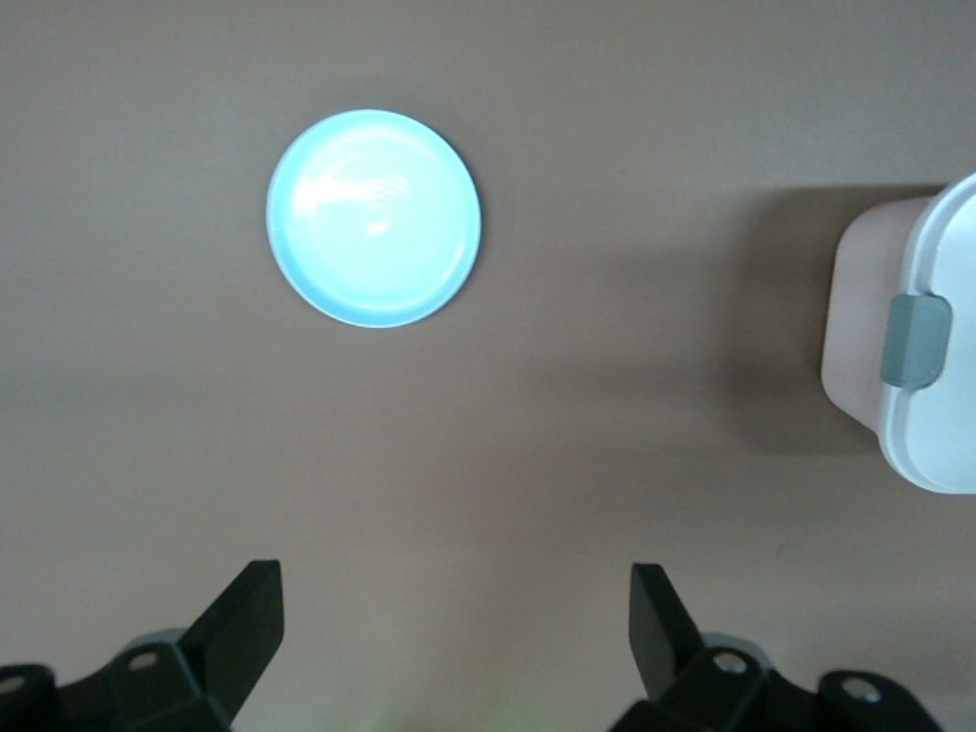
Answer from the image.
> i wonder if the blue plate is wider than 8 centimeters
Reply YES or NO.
YES
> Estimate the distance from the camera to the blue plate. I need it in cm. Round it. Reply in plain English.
52 centimeters from the camera.
